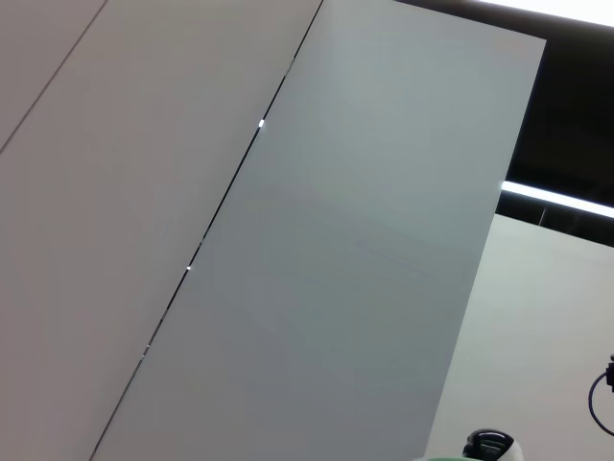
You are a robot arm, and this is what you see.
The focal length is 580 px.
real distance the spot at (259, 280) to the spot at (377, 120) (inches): 13.0
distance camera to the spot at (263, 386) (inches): 30.8
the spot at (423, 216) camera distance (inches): 34.4
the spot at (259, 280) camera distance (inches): 33.4
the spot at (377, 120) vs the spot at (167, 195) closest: spot at (167, 195)
